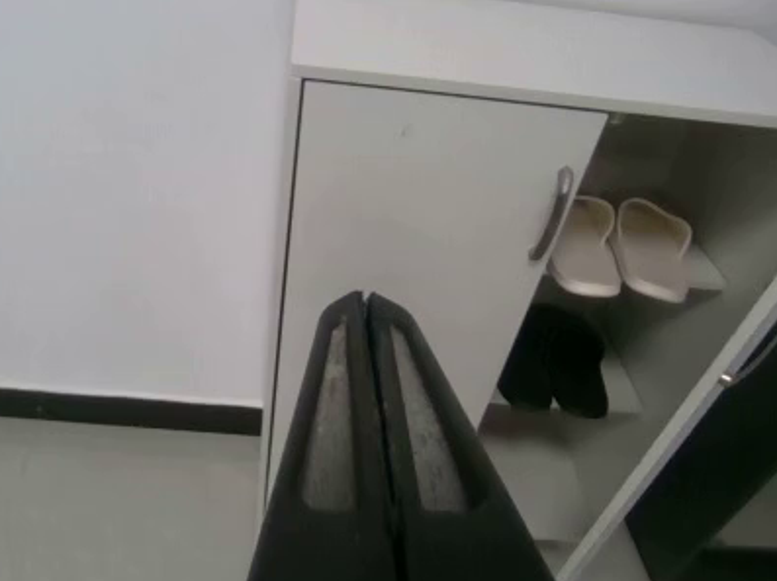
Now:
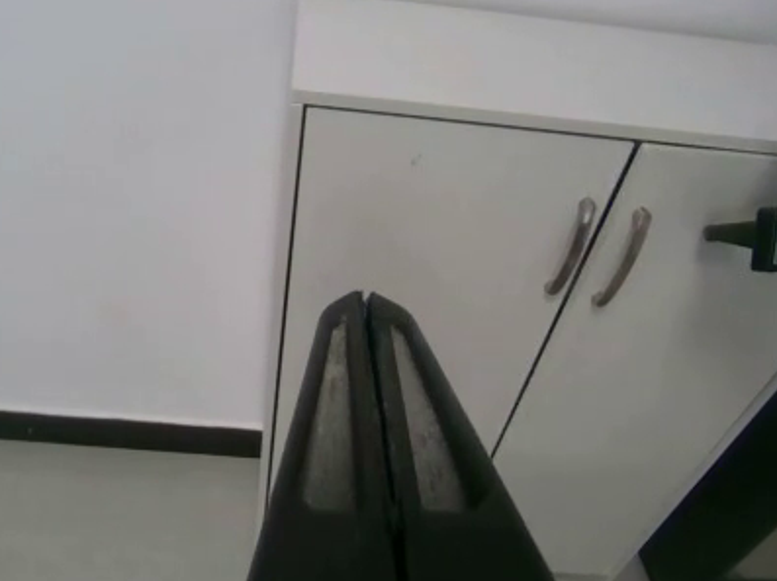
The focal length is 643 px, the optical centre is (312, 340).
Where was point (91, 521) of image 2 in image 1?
[98, 494]
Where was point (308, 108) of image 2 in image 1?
[306, 82]
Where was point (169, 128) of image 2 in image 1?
[175, 111]
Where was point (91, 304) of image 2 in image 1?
[99, 283]
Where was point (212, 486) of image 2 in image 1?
[215, 461]
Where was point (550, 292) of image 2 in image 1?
[533, 258]
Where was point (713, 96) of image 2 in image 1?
[685, 75]
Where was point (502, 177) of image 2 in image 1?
[486, 147]
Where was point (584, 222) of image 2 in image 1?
[563, 190]
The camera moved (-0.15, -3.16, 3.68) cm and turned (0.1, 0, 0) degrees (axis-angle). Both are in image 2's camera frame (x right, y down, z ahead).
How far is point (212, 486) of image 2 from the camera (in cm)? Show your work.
In image 1: (215, 461)
Lens distortion: small
Without the rotation = (215, 461) rotated by (-0.1, 0, 0) degrees = (215, 462)
Disparity in y = 462 - 486 = -24 px
Pixels from centre = 462 - 340 = 122 px
Depth = (focal length · move down - pixels from centre · move ahead) / disparity = (643 · (-3.16) - 122 · 3.68) / (-24) = (-2031.88 - 448.96) / (-24) = -2480.84 / (-24) = 103.4 cm
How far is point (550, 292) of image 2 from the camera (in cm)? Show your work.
In image 1: (533, 258)
Lens distortion: small
Without the rotation = (533, 258) rotated by (-0.1, 0, 0) degrees = (533, 259)
Disparity in y = 259 - 292 = -33 px
Pixels from centre = 259 - 340 = -81 px
Depth = (focal length · move down - pixels from centre · move ahead) / disparity = (643 · (-3.16) - (-81) · 3.68) / (-33) = (-2031.88 - (-298.08)) / (-33) = -1733.8 / (-33) = 52.5 cm
